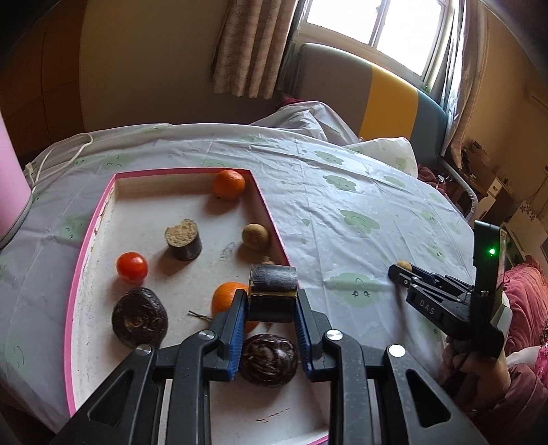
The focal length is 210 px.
<question>Between pixel 262,136 and the cherry tomato located at 132,268, which is further from where the shot was taken?</question>
<answer>Pixel 262,136.</answer>
<question>How far is pixel 265,205 located from the pink-rimmed tray located at 92,226? Roughly is fine. Say it as you would aloud.</question>
<answer>Nineteen centimetres.</answer>
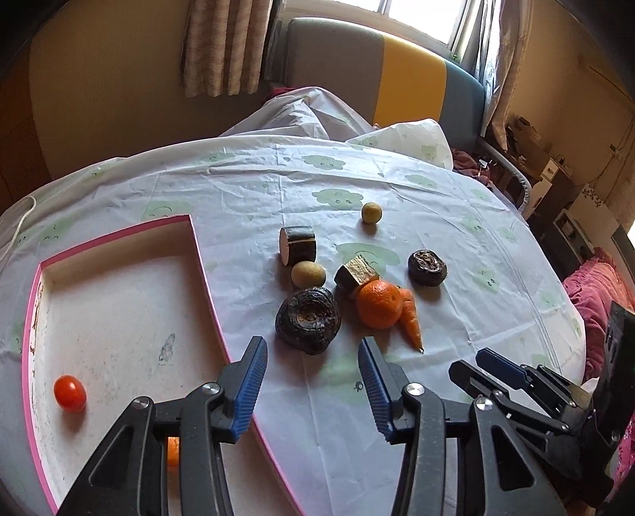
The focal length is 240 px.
<question>Between the carrot located at 411,318 and the dark wrinkled fruit located at 308,320, which is further from where the shot was taken?</question>
<answer>The carrot.</answer>
<question>How far is the carrot located at 411,318 located from the pink-rimmed tray located at 203,274? Roughly is fine. Say it as you would aloud.</question>
<answer>Seventeen centimetres.</answer>
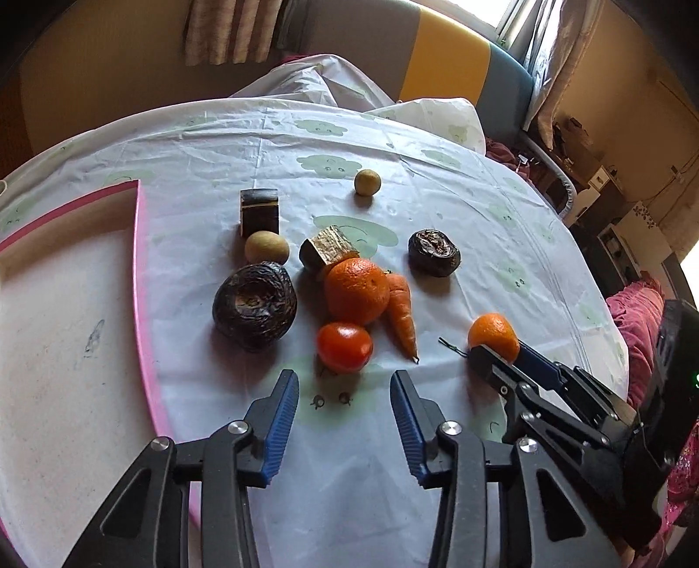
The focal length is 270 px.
<question>Between pixel 308,169 and the small red tomato located at 344,348, which is further from where the shot was taken?</question>
<answer>Pixel 308,169.</answer>
<question>How far is pixel 278,182 located from the small red tomato located at 344,348? Roughly is fine. Say it as you would aloud.</question>
<answer>Sixteen centimetres.</answer>
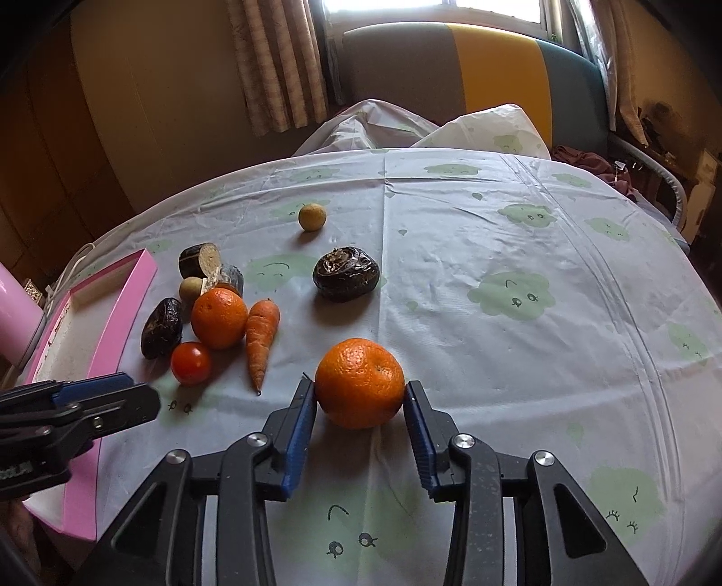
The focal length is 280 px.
<question>Between the pink rectangular tray located at 122,311 and the round orange mandarin located at 360,382, which is further from where the shot was taken?</question>
<answer>The pink rectangular tray.</answer>
<question>How far is the round orange mandarin located at 360,382 located from the pink rectangular tray located at 122,311? Roughly is fine. Say it as you would aloud.</question>
<answer>Twenty-four centimetres.</answer>
